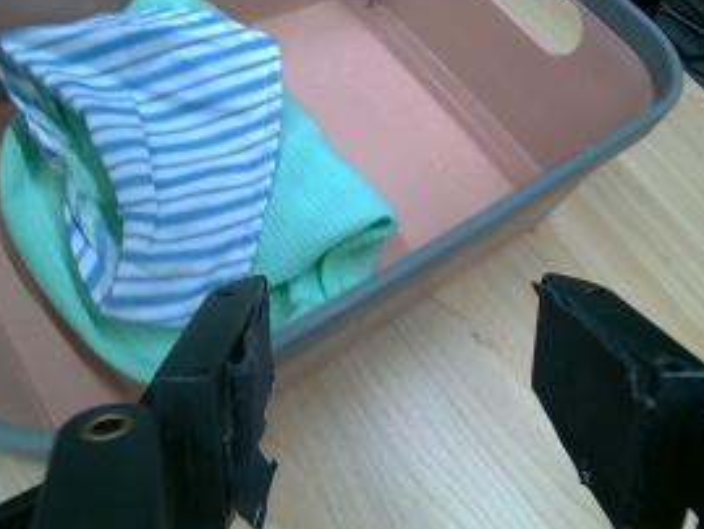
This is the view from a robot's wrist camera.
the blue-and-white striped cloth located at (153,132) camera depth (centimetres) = 23.1
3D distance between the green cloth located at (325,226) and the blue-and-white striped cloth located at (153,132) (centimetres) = 8.1
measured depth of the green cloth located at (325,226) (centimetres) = 22.1
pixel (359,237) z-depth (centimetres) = 22.5
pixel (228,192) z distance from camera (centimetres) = 22.8
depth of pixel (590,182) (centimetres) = 30.6
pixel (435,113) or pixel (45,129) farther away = pixel (435,113)
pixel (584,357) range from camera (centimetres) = 8.1
